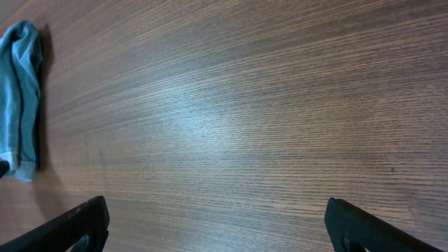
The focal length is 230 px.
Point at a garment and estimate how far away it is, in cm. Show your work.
Pixel: (21, 49)
Edges: (21, 22), (21, 180)
Span in the image = 180 − 22 = 158 px
Real span ≈ 27.8 cm
Distance = focal length × real span ÷ span in the image = 230 × 27.8 ÷ 158 = 40.5 cm
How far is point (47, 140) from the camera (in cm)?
41.8
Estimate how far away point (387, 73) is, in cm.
16.9
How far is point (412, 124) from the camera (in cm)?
16.3
